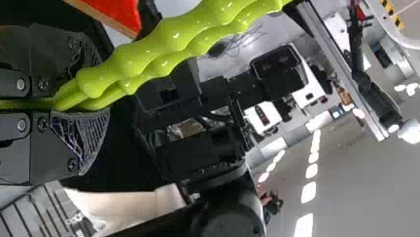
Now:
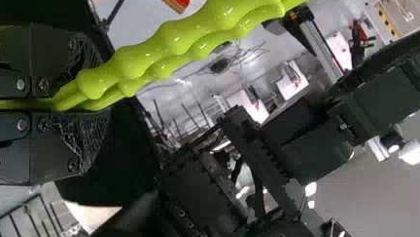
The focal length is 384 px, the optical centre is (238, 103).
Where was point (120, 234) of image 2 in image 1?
moved
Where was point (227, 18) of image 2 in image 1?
moved
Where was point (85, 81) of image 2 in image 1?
moved
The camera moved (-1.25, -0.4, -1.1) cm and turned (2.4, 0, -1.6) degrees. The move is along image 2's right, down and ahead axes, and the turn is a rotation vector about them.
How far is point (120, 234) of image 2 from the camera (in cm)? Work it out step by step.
Match in image 1: it moved, so can't triangulate
Depth by eye ≈ 30.3 cm
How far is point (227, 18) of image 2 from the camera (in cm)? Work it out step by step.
Match in image 1: it moved, so can't triangulate
Depth by eye ≈ 15.2 cm
